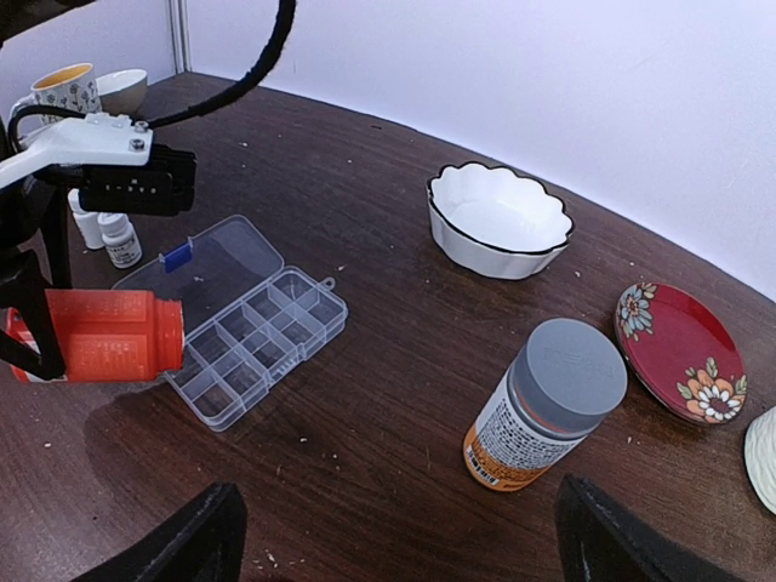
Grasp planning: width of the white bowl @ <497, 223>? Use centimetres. 12.7cm
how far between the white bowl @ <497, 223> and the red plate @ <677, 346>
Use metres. 0.214m
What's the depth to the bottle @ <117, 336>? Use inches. 7.1in
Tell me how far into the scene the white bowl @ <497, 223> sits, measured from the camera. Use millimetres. 400mm
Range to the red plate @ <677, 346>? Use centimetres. 31.7cm
